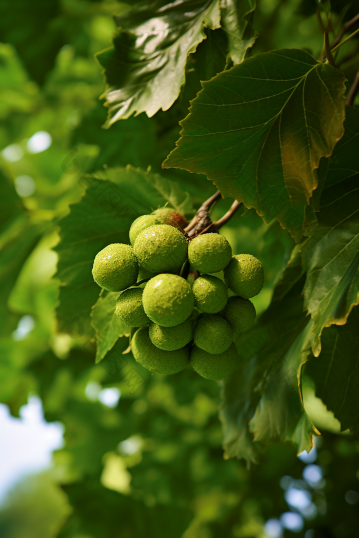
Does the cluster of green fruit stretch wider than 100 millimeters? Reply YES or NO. NO
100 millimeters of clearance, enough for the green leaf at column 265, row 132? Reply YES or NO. YES
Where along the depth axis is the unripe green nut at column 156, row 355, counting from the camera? approx. 247 millimeters
